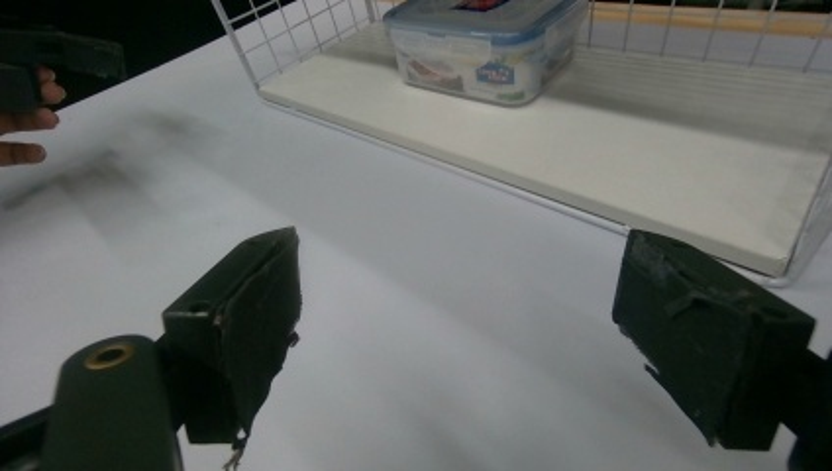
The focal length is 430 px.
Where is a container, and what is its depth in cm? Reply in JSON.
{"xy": [483, 50], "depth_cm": 25.5}
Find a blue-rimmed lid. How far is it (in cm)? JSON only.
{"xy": [507, 22], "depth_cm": 25.2}
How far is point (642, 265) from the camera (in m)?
0.08
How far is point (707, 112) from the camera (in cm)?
24.0
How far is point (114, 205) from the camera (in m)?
0.32
